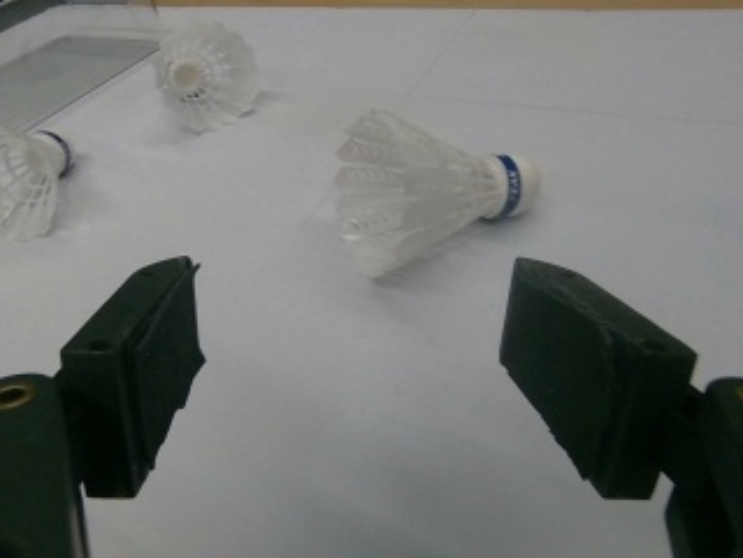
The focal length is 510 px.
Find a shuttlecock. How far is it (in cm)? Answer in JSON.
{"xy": [203, 59], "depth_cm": 30.3}
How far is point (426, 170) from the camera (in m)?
0.17
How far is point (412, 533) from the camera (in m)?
0.13
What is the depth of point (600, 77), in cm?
29.1
